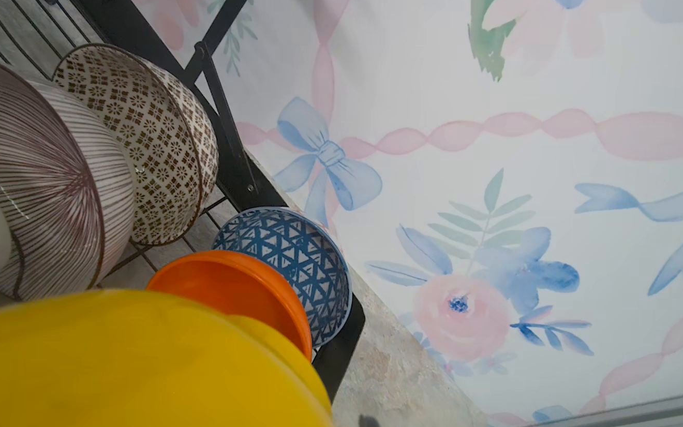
1. How far off is the point at (269,248) from the point at (347,50), in centimeters?
21.1cm.
2. How far off is the point at (552,394) from the point at (567,211), in centimeters?
27.7cm.
3. How far off is the point at (659,134) from the point at (220,100), in centimeters?
39.1cm.
4. nearer the camera? the point at (220,100) or the point at (567,211)
The point at (220,100).
5. Give the depth of the point at (249,88) relative to the camera. Report lengths in centimeters.
40.2cm.
6. How far is the point at (552,394) from where the picture was taken, in centimeters?
49.1cm.
